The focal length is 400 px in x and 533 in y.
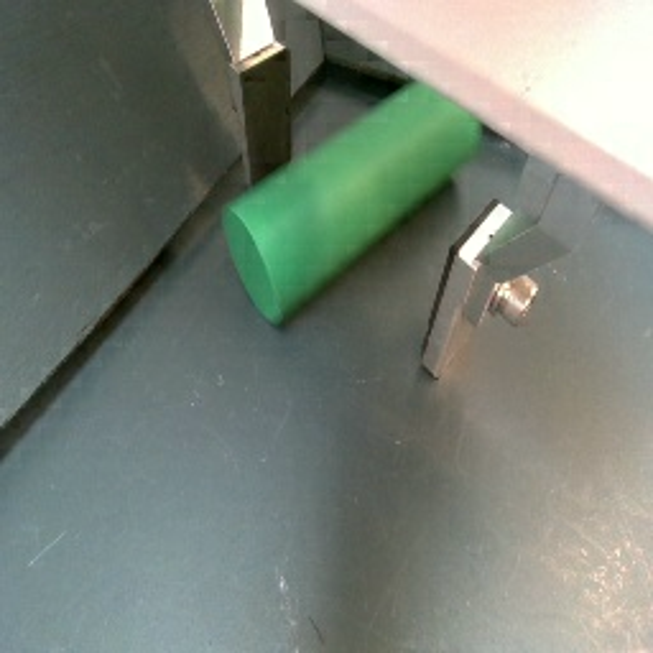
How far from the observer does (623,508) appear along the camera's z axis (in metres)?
0.11

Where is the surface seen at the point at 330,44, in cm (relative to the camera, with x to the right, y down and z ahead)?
(0.6, -11.3, 21.0)

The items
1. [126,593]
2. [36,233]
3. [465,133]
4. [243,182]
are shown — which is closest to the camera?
[126,593]

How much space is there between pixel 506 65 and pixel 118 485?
0.12 m

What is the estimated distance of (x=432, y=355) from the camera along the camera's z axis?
0.13 metres

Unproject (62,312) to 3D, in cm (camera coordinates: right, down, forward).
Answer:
(-8.3, -0.4, 12.8)

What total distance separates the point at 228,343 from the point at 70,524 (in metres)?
0.06

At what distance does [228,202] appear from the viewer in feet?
0.56

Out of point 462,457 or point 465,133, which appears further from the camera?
point 465,133

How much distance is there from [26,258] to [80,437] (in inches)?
1.77

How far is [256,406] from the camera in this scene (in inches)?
4.97

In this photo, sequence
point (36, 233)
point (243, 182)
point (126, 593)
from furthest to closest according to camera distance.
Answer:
point (243, 182), point (36, 233), point (126, 593)

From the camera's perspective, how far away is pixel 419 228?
6.37 inches

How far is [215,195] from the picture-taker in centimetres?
17.3

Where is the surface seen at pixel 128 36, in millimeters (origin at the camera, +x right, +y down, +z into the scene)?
(-71, -82, 147)

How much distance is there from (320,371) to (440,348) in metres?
0.04

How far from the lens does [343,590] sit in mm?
101

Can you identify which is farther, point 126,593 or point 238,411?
point 238,411

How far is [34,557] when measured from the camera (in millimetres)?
107

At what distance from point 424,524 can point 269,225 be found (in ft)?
0.25

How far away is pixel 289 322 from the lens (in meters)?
0.14

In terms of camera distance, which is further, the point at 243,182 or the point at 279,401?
the point at 243,182

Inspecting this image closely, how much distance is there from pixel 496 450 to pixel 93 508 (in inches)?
4.61
